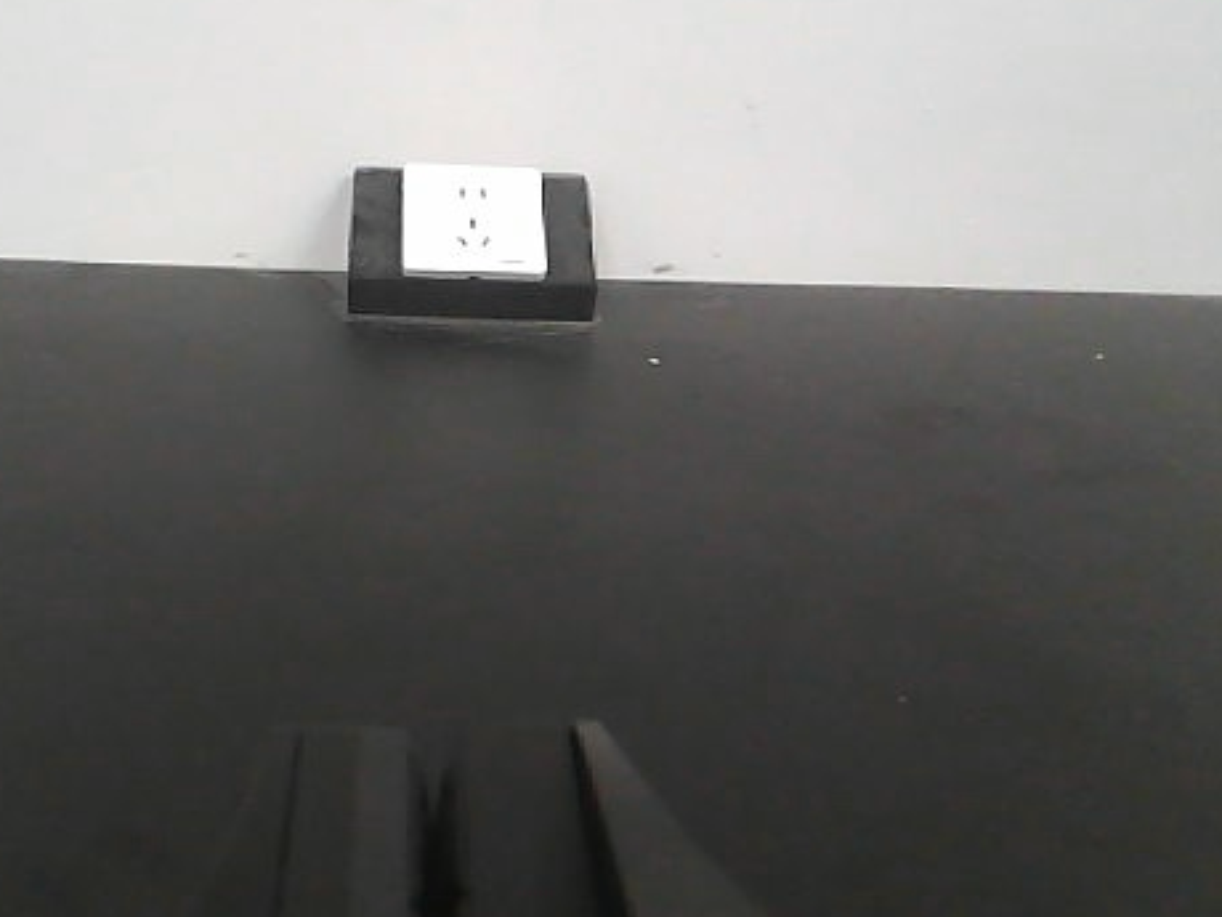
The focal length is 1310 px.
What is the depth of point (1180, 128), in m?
0.831
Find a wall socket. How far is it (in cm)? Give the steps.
Position in the image: (471, 219)
Endpoints: (402, 220), (543, 220)
Size in the image = 543 - 402 = 141 px
Actual size ≈ 8.6 cm
Distance = focal length × actual size / size in the image = 1310 × 8.6 / 141 = 79.9 cm
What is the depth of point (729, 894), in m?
0.088
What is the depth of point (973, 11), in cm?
80.0
